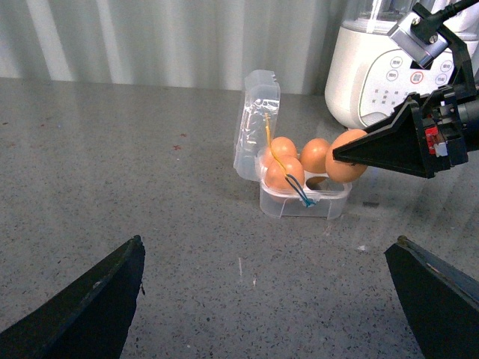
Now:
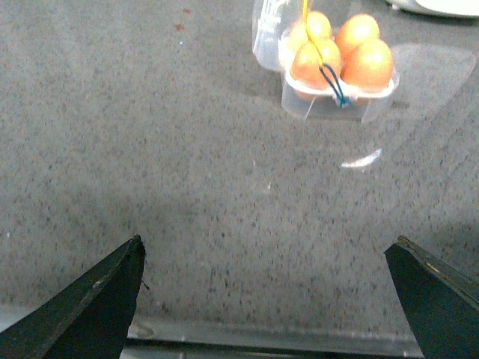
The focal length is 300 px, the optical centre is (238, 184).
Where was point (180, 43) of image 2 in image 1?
[177, 159]
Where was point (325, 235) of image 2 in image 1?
[299, 318]
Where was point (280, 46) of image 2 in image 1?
[256, 162]
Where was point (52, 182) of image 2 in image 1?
[59, 275]
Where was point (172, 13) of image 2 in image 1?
[172, 137]
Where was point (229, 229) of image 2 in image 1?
[213, 314]
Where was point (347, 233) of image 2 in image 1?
[319, 316]
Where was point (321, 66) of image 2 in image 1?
[286, 176]
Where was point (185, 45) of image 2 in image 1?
[181, 161]
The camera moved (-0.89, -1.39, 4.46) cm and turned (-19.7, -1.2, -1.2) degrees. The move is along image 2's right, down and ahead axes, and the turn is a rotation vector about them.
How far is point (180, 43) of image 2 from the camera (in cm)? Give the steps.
Match in image 1: (177, 159)
Lens distortion: small
Corrected for the turn = (177, 159) rotated by (19.7, 1.2, 1.2) degrees = (180, 46)
Disparity in y = 46 - 43 = 3 px, too small to triangulate
Depth by eye ~ 34.7 cm
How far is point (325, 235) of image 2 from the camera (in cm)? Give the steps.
Match in image 1: (299, 318)
Lens distortion: small
Corrected for the turn = (299, 318) rotated by (19.7, 1.2, 1.2) degrees = (299, 208)
Disparity in y = 208 - 235 = -27 px
Pixels from centre = 208 - 184 = 24 px
Depth = (focal length * move down - pixels from centre * move ahead) / disparity = (300 * (-1.39) - 24 * 4.46) / (-27) = (-417 - 107.04) / (-27) = -524.04 / (-27) = 19.4 cm
